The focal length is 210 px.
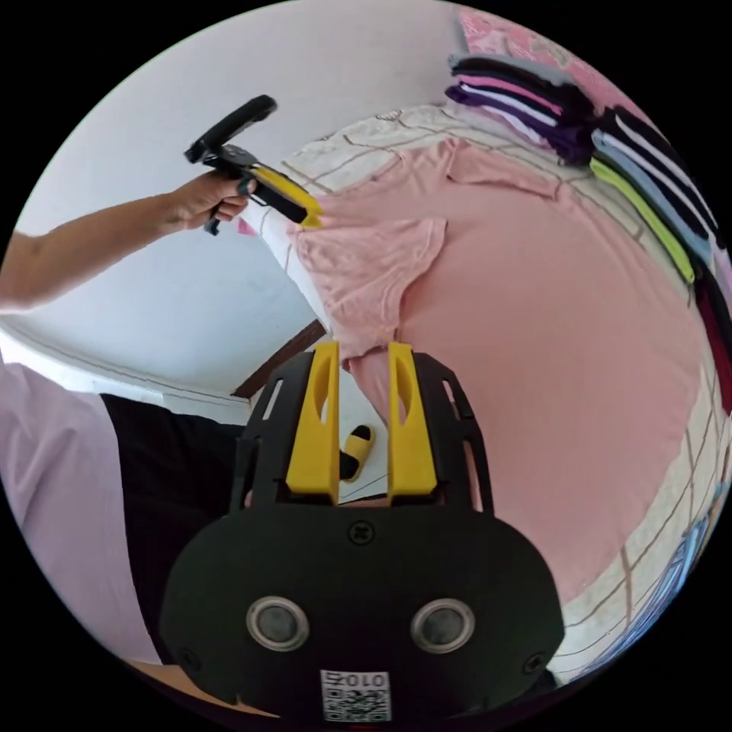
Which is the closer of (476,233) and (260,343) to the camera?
(476,233)

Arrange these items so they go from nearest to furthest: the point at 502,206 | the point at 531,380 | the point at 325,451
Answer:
the point at 325,451, the point at 531,380, the point at 502,206

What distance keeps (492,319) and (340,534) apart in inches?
8.32

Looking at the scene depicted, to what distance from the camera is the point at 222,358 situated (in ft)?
2.92

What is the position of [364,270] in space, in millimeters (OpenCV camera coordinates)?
(-2, -129, 246)

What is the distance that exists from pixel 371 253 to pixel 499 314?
0.561 feet

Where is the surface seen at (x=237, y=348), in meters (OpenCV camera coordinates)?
(-0.618, -0.128, 0.906)

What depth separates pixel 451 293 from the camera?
203mm

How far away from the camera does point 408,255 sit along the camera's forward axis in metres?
0.23

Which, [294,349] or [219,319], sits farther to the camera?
[294,349]

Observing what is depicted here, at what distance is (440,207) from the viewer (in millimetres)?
238

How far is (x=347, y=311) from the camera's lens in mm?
250

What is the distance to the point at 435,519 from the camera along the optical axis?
47mm

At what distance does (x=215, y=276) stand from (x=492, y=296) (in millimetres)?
787

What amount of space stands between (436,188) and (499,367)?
30.0cm

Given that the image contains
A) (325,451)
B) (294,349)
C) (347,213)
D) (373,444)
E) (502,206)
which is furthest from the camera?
(294,349)

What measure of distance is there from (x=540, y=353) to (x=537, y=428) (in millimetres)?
70

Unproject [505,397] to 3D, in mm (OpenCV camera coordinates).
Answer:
(124, 20, 167)

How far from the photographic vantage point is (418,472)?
6.3 centimetres

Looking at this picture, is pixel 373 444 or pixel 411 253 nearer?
pixel 411 253

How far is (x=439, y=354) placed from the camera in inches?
7.72

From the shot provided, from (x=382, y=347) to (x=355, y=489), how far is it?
34.90 inches

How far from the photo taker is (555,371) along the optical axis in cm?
15.3
